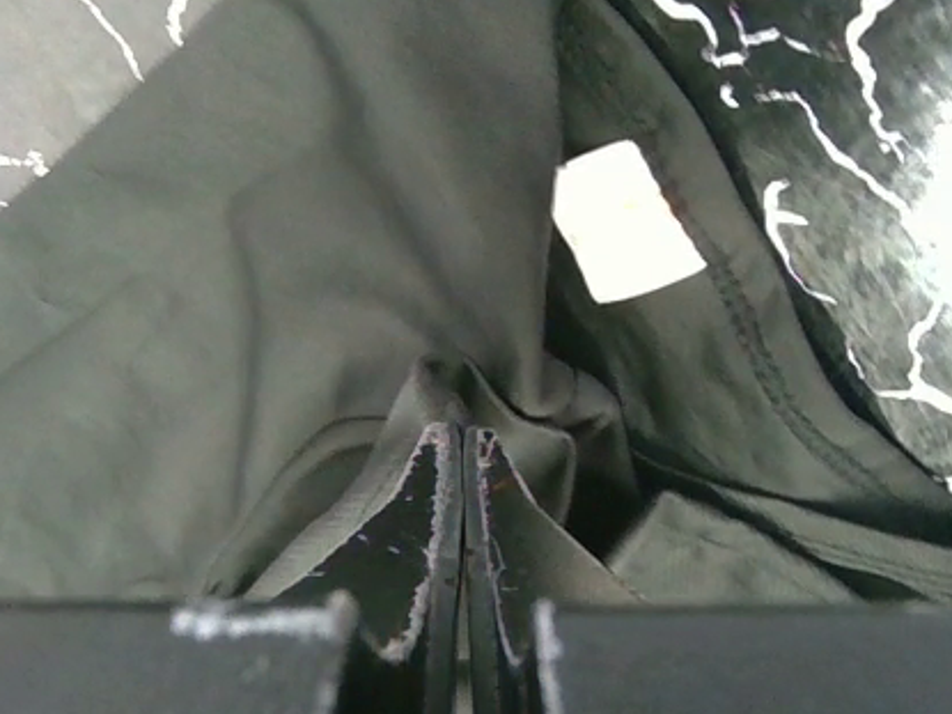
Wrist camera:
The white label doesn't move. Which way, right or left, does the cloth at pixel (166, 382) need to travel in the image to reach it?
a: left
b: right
b
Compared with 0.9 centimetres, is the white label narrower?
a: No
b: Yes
a
